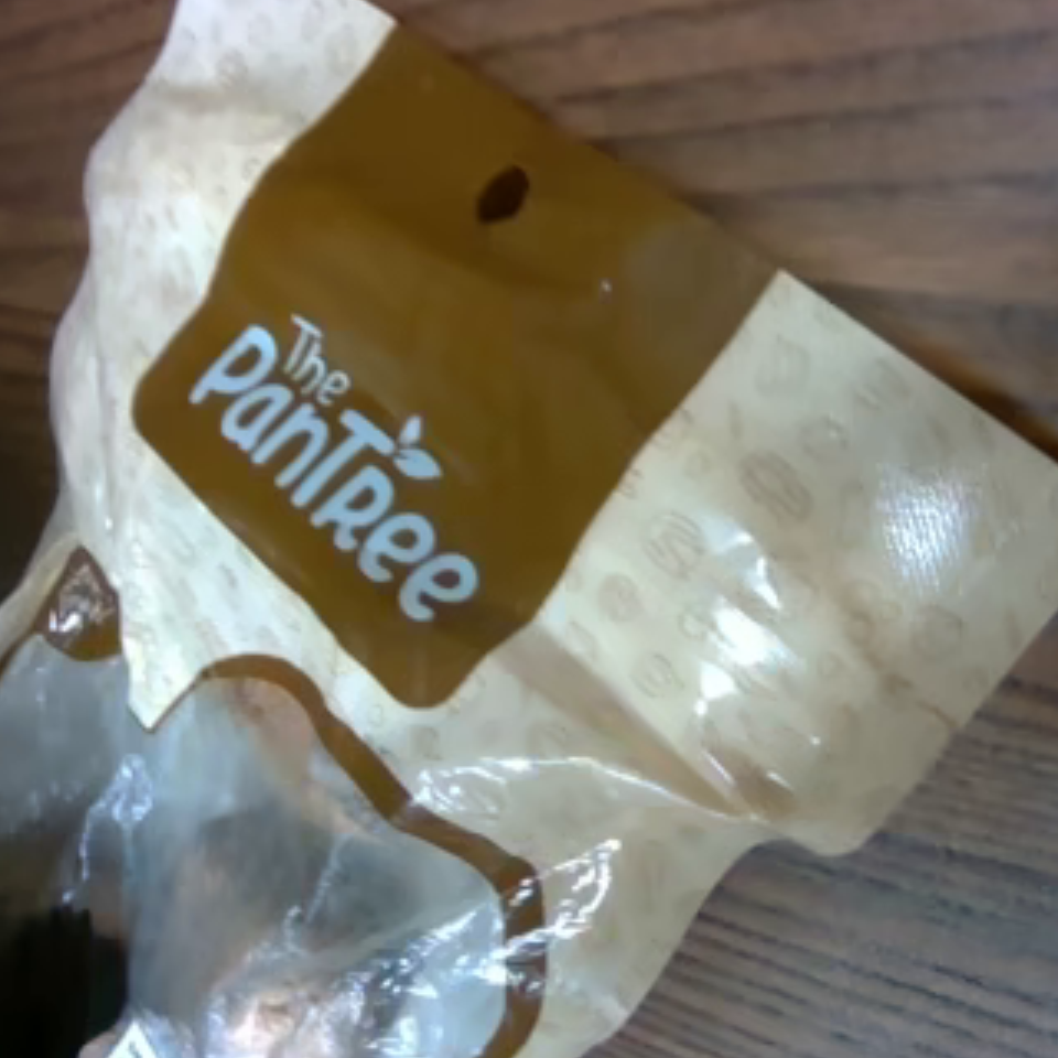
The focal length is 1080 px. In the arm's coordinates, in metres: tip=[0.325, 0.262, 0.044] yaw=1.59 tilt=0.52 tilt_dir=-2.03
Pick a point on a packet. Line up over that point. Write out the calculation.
Packet: pixel (547, 576)
Going straight down, the gripper lands at: (759, 809)
Offset right in the picture: about -0.027 m
Offset up in the picture: about 0.027 m
Picture right, in the arm's axes = (cos(yaw), sin(yaw)) = (cos(1.59), sin(1.59)) = (-0.019, 1.000)
Picture up, in the arm's axes = (-sin(yaw), cos(yaw)) = (-1.000, -0.019)
Move = offset right * picture right + offset up * picture up = -0.027 * (-0.019, 1.000) + 0.027 * (-1.000, -0.019) = (-0.026, -0.028) m
Target = tip + move = (0.325, 0.262) + (-0.026, -0.028) = (0.299, 0.234) m
Distance to move = sqrt((-0.026)^2 + (-0.028)^2) = 0.038 m
Lined up before moving (within 0.02 m)? 0.038 >= 0.02, so no
